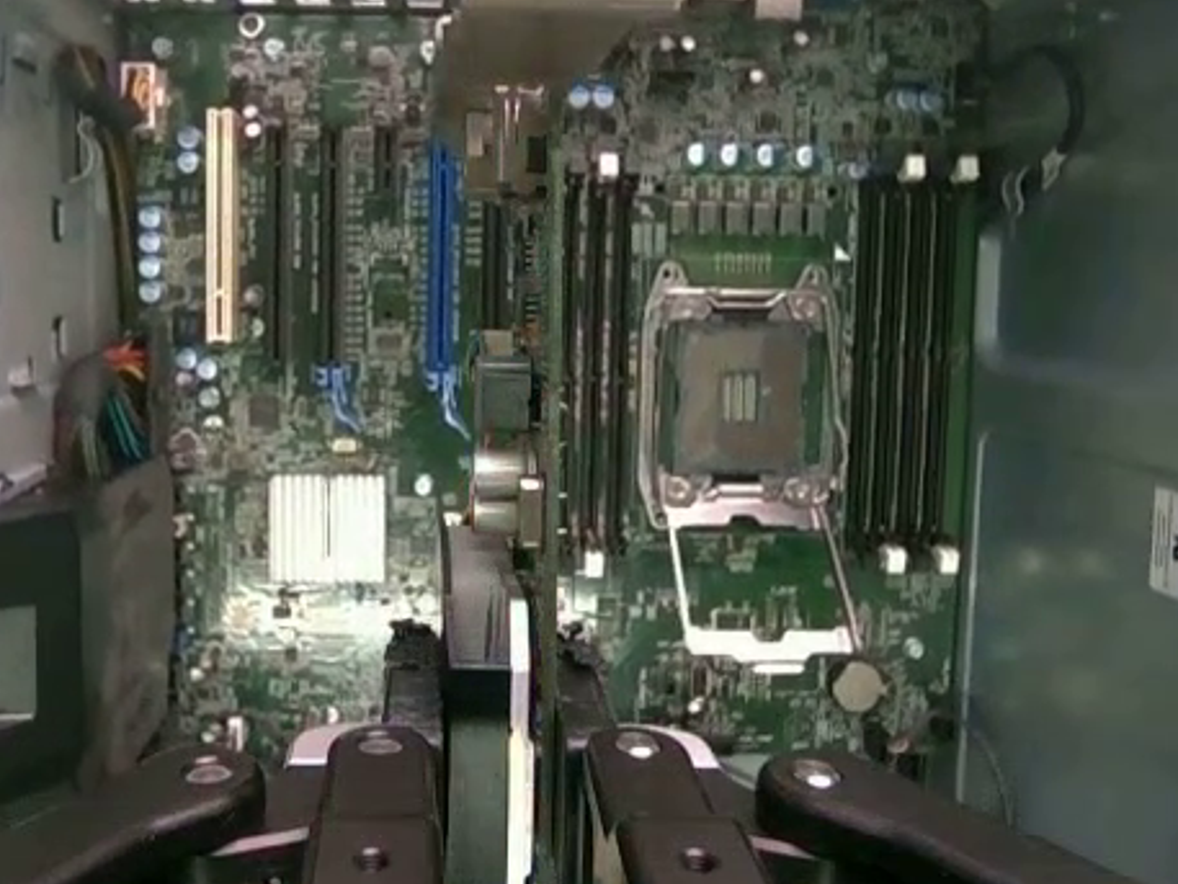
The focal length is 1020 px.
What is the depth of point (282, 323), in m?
0.386
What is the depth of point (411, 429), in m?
0.390
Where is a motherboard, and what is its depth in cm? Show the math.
Pixel: (733, 256)
Opposite edges: (149, 367), (966, 357)
Size in pixels = sqrt((966 - 149)^2 + (367 - 357)^2) = 817 px
Actual size: about 31.1 cm
Depth = focal length * actual size / size in pixels = 1020 * 31.1 / 817 = 38.8 cm
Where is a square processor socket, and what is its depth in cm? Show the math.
Pixel: (733, 377)
Opposite edges: (734, 320), (734, 478)
Size in pixels = 478 - 320 = 158 px
Actual size: about 6.1 cm
Depth = focal length * actual size / size in pixels = 1020 * 6.1 / 158 = 39.4 cm
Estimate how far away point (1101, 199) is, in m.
0.316
